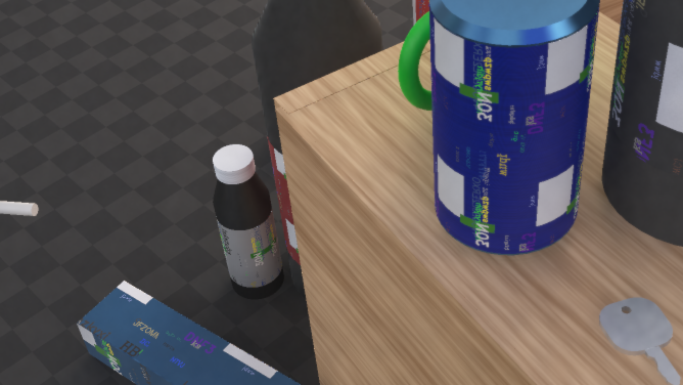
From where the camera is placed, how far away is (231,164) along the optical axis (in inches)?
29.10

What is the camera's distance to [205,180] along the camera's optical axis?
3.054 feet

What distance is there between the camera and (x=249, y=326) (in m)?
0.801

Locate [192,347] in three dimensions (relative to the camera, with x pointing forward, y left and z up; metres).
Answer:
(0.740, 0.109, -0.114)

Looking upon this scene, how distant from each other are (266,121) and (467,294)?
0.300m

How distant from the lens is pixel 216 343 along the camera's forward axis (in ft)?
2.431

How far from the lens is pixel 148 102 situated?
102.4cm

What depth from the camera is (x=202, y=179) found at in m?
0.932

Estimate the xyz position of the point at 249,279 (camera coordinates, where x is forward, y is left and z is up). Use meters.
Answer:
(0.804, 0.073, -0.069)

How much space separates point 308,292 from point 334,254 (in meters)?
0.089

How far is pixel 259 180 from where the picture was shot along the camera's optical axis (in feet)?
2.493

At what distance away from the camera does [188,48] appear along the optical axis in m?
1.089

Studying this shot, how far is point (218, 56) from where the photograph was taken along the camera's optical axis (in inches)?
42.23

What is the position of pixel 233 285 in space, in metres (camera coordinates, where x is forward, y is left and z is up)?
(0.824, 0.088, -0.076)
